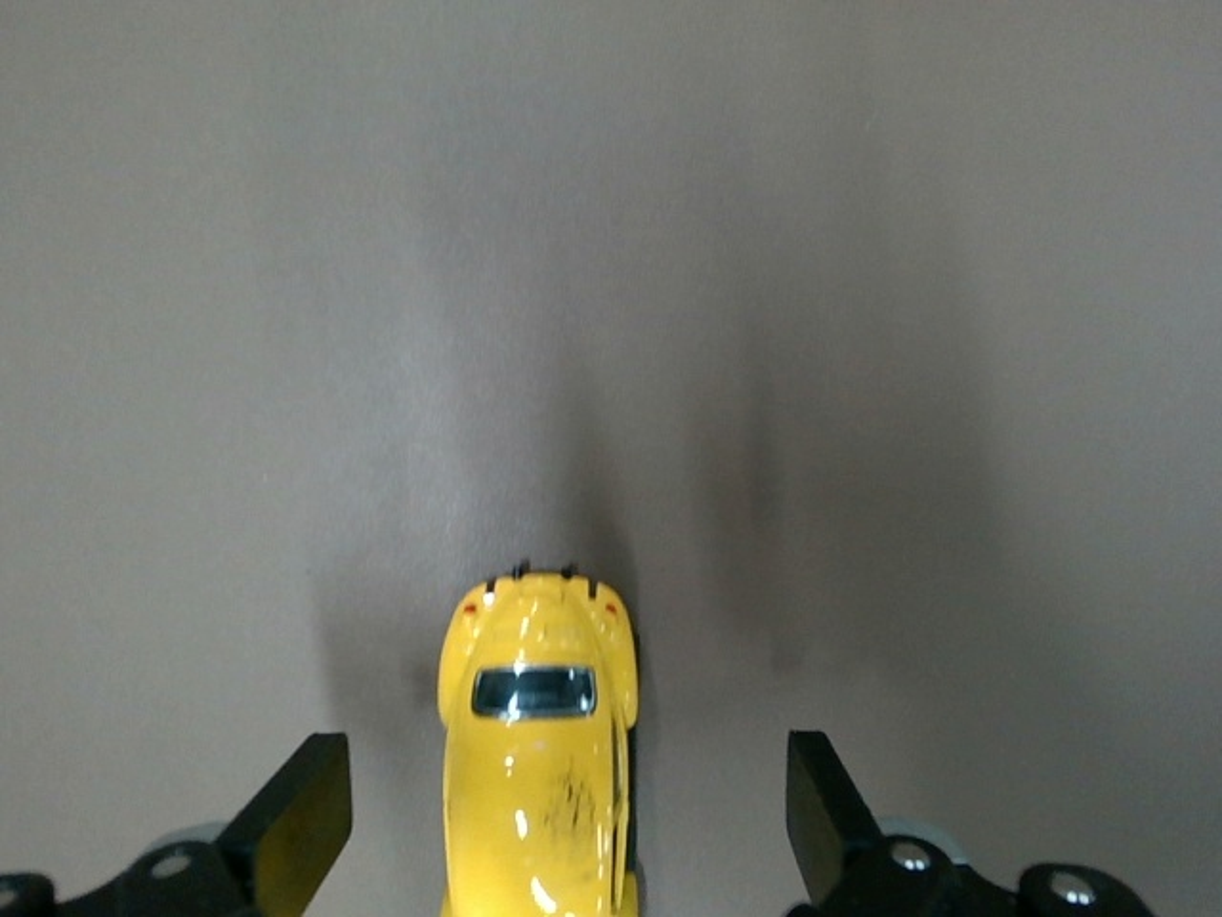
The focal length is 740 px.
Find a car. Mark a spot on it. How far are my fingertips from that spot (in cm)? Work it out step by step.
Where the fingertips would meet: pixel (570, 746), depth ≈ 16.4 cm
Car: pixel (537, 677), depth ≈ 15.3 cm
Ahead = object depth - fingertip depth = 15.3 - 16.4 = -1.1 cm
Right of the fingertips ≈ -0.6 cm
Down from the fingertips ≈ -1.9 cm
Straight-line distance = √(ahead² + right² + down²) = √((-1.1)² + (-0.6)² + (-1.9)²) = 2.3 cm
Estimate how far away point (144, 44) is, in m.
0.18
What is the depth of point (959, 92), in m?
0.18
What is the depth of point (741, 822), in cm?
18.6
